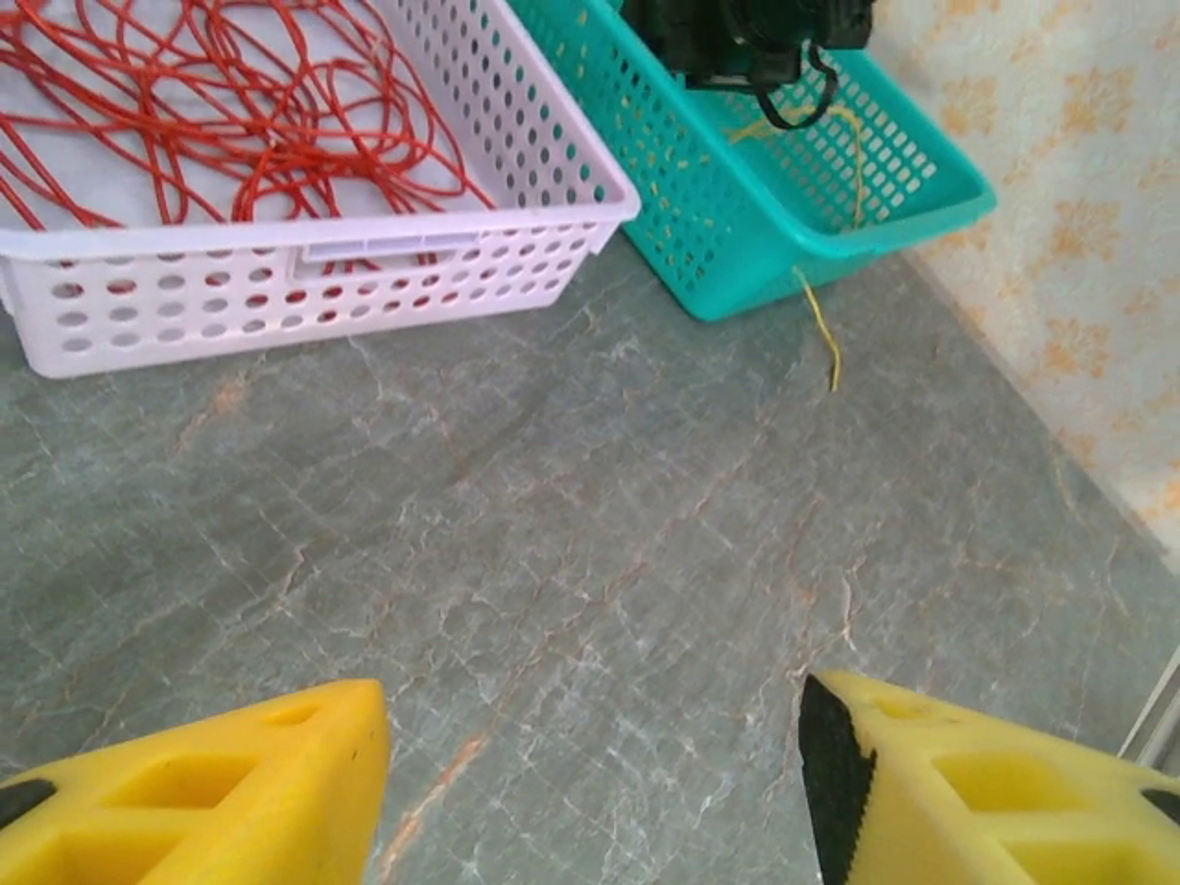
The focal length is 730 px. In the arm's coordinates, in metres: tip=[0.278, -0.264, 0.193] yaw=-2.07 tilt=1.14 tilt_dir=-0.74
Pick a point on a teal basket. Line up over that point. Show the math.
Teal basket: at (743, 220)
Going straight down, the gripper lands at: (333, 862)
Error right in the picture ≈ 0.134 m
Error up in the picture ≈ 0.285 m
Picture right, in the arm's axes = (cos(yaw), sin(yaw)) = (cos(-2.07), sin(-2.07)) = (-0.479, -0.878)
Picture up, in the arm's axes = (-sin(yaw), cos(yaw)) = (0.878, -0.479)
Move = error right * picture right + error up * picture up = 0.134 * (-0.479, -0.878) + 0.285 * (0.878, -0.479) = (0.186, -0.254) m
Target = tip + move = (0.278, -0.264) + (0.186, -0.254) = (0.464, -0.518) m
Distance to move = sqrt(0.186^2 + (-0.254)^2) = 0.315 m
Lined up before moving (within 0.02 m)? 0.315 >= 0.02, so no
